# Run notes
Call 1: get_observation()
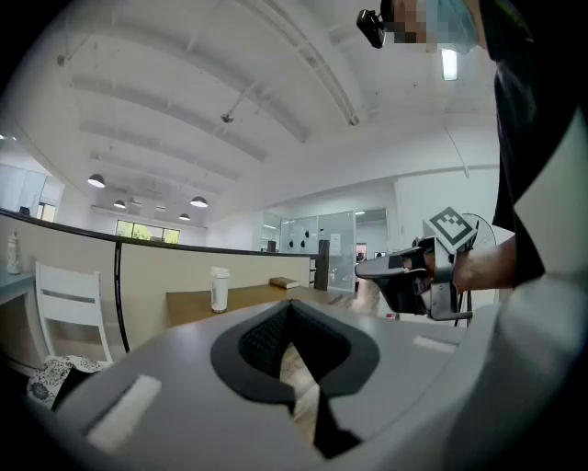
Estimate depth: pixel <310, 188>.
Around 8.8 feet
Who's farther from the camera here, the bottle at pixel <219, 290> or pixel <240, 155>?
Pixel <240, 155>
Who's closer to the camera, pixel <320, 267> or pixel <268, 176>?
Pixel <320, 267>
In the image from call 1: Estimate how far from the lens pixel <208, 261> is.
Around 2.7 feet
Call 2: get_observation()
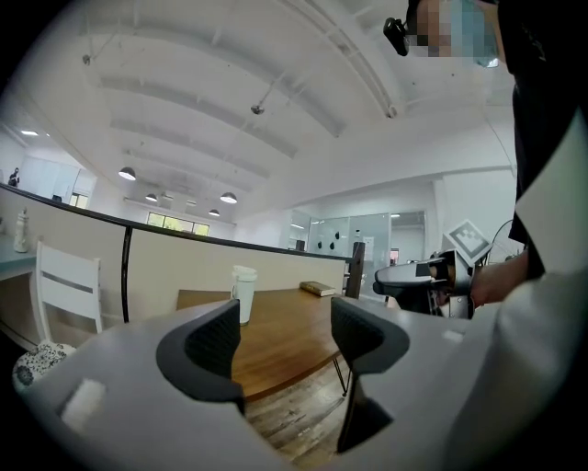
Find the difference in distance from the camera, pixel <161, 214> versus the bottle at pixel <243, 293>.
Around 12.6 feet
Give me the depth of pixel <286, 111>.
Around 7.5 feet
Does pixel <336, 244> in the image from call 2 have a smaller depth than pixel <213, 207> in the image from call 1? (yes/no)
Yes
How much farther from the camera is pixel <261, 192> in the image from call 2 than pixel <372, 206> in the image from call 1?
4.7 feet
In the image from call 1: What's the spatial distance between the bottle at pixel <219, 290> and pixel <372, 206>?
Around 13.6 feet
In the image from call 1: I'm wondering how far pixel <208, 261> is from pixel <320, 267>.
Around 5.7 feet
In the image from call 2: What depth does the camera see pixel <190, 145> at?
Around 9.8 feet
